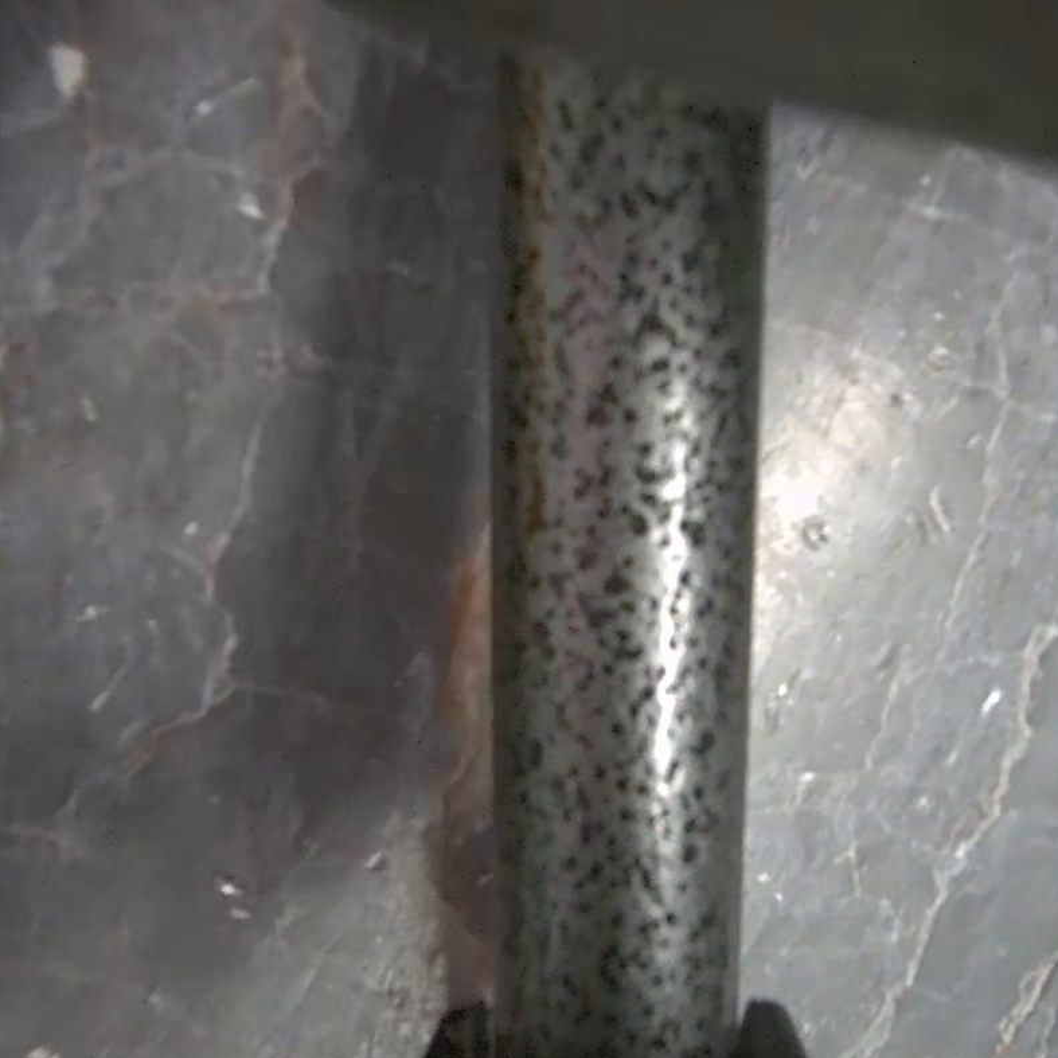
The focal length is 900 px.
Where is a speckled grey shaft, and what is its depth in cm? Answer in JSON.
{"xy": [623, 567], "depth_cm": 7.0}
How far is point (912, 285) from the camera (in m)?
0.120
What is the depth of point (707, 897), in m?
0.074
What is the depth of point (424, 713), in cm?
11.8
